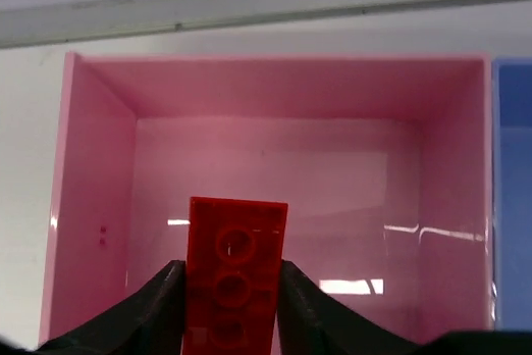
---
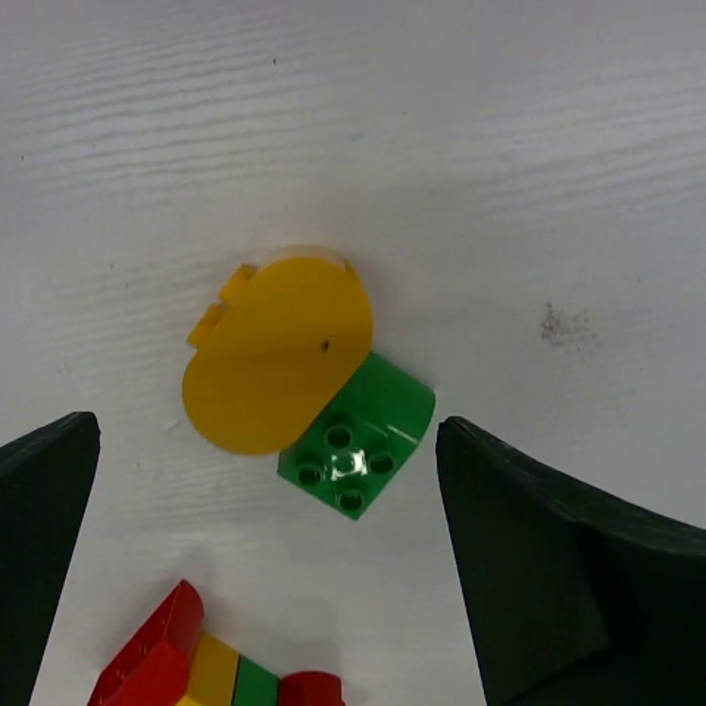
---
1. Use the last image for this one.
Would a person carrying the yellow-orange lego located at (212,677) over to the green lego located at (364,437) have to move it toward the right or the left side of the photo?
right
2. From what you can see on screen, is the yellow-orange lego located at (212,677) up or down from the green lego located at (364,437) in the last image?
down
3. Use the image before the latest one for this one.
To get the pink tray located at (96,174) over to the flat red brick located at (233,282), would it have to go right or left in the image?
right
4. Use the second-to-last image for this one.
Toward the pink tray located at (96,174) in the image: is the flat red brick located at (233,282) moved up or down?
up
